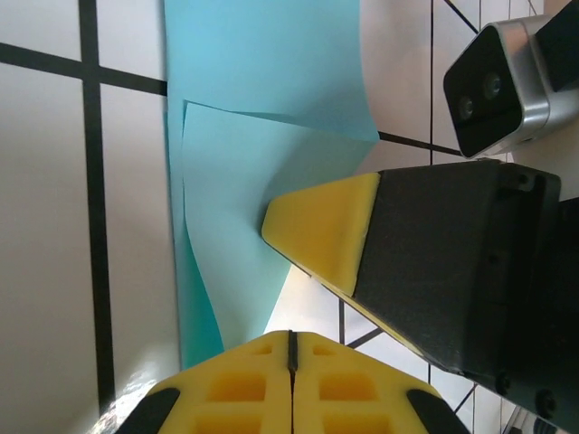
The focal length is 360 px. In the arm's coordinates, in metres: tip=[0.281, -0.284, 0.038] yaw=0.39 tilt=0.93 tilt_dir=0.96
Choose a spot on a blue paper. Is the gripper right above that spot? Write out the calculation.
Blue paper: pixel (242, 160)
Spot straight below the gripper: (223, 326)
Gap right in the picture ≈ 0.006 m
Gap up in the picture ≈ 0.052 m
Picture right, in the arm's axes = (cos(yaw), sin(yaw)) = (cos(0.39), sin(0.39)) = (0.925, 0.380)
Picture up, in the arm's axes = (-sin(yaw), cos(yaw)) = (-0.380, 0.925)
Move = gap right * picture right + gap up * picture up = 0.006 * (0.925, 0.380) + 0.052 * (-0.380, 0.925) = (-0.014, 0.050) m
Target = tip + move = (0.281, -0.284) + (-0.014, 0.050) = (0.267, -0.234) m
Length of the move = sqrt((-0.014)^2 + 0.050^2) = 0.052 m
Lined up (within 0.02 m)? 0.052 >= 0.02, so no
